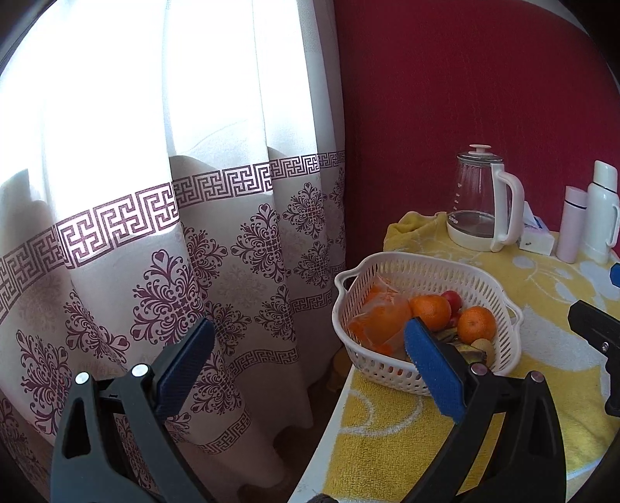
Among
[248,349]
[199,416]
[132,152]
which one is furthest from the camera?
[248,349]

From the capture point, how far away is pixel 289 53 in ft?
1.590

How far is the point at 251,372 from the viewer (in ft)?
1.739

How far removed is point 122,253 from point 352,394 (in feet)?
0.876

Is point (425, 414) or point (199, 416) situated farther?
point (199, 416)

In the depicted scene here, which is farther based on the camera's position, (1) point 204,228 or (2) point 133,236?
(1) point 204,228

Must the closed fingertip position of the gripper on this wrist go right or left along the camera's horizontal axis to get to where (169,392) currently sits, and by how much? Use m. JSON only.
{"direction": "left", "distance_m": 0.048}

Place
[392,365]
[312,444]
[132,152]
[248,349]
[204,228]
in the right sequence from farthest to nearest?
[312,444] → [248,349] → [204,228] → [132,152] → [392,365]

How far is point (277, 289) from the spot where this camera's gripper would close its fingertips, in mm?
330

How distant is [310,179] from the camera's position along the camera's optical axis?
58.4cm

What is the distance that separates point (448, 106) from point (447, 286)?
0.849m

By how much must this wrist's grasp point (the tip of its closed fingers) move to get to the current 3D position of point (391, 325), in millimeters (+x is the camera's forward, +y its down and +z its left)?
(63, 29, -74)

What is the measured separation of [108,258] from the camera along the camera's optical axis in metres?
0.182

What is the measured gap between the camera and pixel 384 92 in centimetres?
78.7

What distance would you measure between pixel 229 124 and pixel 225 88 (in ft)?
0.224

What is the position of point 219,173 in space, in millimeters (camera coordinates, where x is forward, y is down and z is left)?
(361, -133, 147)

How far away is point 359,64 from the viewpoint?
79.6cm

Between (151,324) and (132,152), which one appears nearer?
(132,152)

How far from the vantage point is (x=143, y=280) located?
21.9 cm

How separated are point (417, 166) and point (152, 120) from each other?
2.914 feet

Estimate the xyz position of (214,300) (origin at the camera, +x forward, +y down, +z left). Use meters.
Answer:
(0.434, 0.092, 0.182)

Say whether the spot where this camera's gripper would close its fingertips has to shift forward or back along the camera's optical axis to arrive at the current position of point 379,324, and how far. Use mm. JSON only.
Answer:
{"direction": "forward", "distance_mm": 61}

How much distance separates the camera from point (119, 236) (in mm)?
192

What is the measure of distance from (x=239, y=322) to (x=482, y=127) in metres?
1.054

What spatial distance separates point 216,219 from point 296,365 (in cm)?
39.8

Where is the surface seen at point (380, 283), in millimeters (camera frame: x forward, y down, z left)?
(236, 31, -75)

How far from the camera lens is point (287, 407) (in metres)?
0.649
